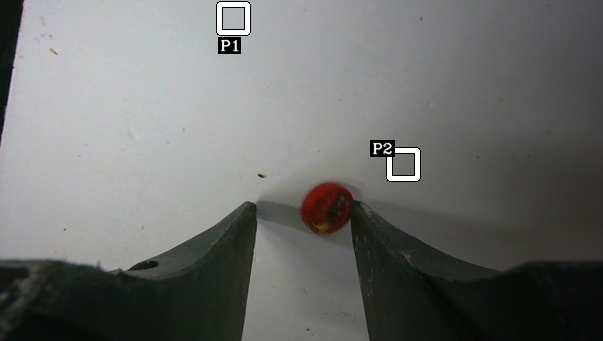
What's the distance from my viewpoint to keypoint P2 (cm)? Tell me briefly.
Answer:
Maybe 15.0 cm.
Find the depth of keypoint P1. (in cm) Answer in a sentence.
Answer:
I'd estimate 12.5 cm.
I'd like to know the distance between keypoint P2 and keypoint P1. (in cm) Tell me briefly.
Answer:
Estimated: 10.1 cm.
